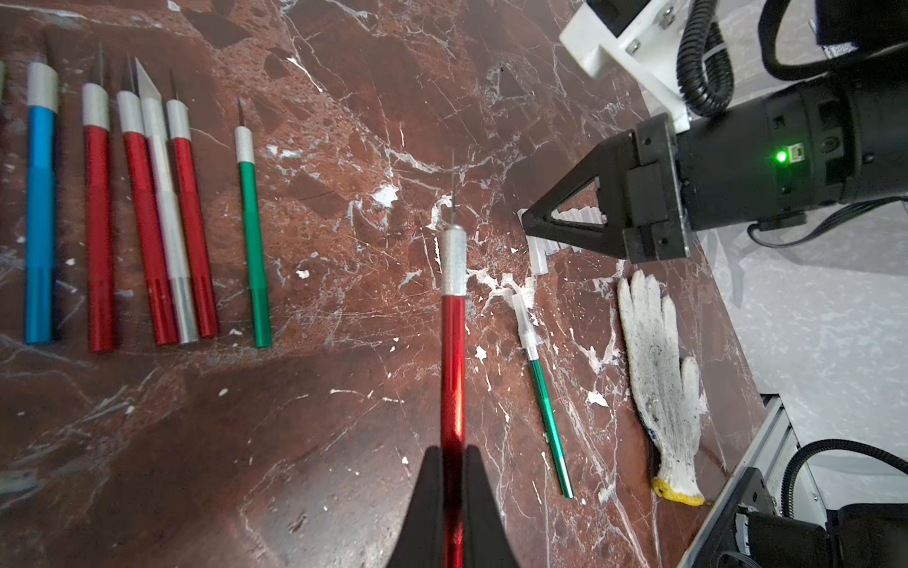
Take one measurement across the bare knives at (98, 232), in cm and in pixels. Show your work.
Actual size ≈ 13.1 cm
Edges: (94, 62), (102, 351)
Size in the image = √((102 − 94)² + (351 − 62)²) = 289 px
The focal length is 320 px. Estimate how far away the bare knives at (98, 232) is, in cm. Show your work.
Depth = focal length × actual size ÷ size in the image = 320 × 13.1 ÷ 289 = 14.5 cm
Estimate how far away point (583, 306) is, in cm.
31.1
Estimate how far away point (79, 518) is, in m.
0.11
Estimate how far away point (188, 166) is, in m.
0.15
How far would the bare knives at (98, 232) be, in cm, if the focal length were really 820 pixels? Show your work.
Depth = focal length × actual size ÷ size in the image = 820 × 13.1 ÷ 289 = 37.2 cm
